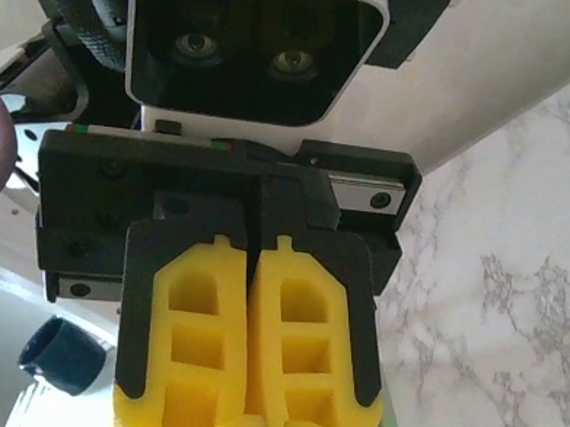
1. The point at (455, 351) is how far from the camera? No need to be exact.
approx. 43 cm
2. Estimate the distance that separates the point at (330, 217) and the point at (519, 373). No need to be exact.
approx. 31 cm
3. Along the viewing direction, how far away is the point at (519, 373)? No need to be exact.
approx. 39 cm
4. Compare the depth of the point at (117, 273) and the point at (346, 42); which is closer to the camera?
the point at (346, 42)
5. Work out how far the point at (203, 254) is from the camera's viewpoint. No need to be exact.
approx. 12 cm
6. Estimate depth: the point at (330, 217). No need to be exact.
approx. 13 cm
